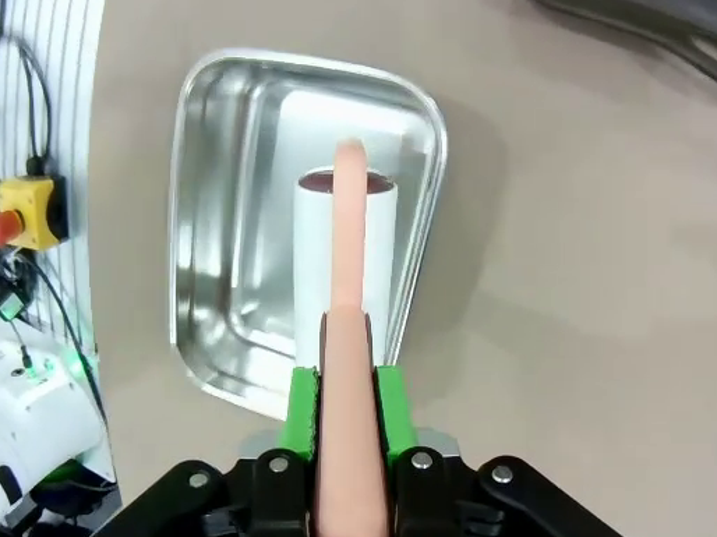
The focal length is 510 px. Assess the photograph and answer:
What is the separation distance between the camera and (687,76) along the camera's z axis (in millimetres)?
200

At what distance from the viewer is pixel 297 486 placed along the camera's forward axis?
10.4 cm

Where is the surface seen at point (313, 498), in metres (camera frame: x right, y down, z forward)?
(-0.011, 0.055, 0.112)

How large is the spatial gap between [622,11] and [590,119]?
0.056m

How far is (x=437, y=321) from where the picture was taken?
0.283m

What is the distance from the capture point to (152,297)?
34.0cm

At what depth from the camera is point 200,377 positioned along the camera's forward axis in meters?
0.277

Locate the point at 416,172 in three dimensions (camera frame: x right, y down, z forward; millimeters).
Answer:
(30, -50, 257)

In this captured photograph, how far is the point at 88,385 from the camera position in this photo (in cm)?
61.2

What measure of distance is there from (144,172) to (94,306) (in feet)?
0.416

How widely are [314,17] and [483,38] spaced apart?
0.293ft

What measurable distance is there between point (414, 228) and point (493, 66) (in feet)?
0.302

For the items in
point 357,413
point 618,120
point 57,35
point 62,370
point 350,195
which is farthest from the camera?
point 62,370

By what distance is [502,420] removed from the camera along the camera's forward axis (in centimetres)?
29.1

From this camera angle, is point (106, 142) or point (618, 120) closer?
point (618, 120)

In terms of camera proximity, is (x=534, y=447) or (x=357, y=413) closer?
(x=357, y=413)

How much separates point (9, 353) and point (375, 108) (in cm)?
69.1

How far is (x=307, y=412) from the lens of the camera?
13.6cm

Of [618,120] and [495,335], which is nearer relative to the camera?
[618,120]

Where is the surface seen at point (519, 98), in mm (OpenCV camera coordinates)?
(79, -83, 231)

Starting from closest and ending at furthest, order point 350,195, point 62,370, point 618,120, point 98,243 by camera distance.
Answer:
1. point 350,195
2. point 618,120
3. point 98,243
4. point 62,370

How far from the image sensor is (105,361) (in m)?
0.379

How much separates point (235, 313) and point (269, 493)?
224 millimetres
